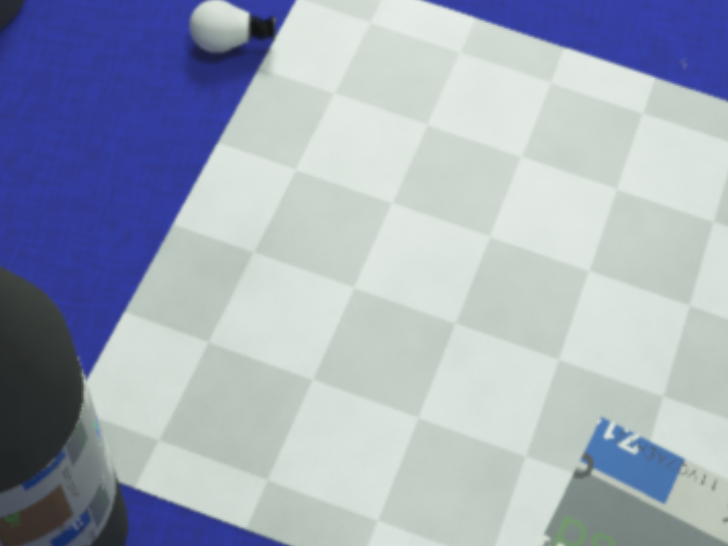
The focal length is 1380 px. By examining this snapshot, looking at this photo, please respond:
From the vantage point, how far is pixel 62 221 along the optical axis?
56.9 centimetres

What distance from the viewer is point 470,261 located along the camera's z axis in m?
0.565

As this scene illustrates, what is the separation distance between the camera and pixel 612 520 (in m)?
0.483

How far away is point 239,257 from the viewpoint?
1.845 ft

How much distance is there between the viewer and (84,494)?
433 millimetres
